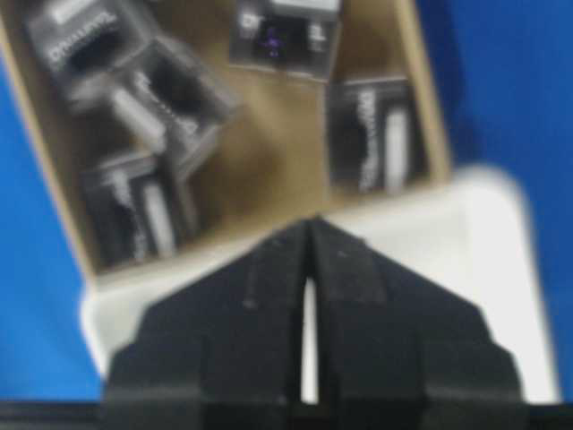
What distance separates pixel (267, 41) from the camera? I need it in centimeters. 32.4 centimeters
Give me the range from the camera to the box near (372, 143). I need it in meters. 0.339 meters
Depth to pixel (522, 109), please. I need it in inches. 14.5 inches
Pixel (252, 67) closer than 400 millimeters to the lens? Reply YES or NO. YES
